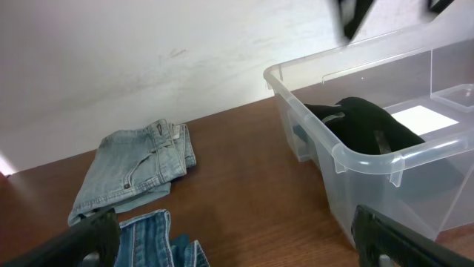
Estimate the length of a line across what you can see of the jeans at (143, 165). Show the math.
Actual span ≈ 19.6 cm
Opposite edges: (84, 181), (192, 152)
Span in pixels = √((192 - 84)² + (181 - 152)²) = 112 px
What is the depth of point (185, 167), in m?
0.421
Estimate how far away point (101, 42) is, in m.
0.528
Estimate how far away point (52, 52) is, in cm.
52.4
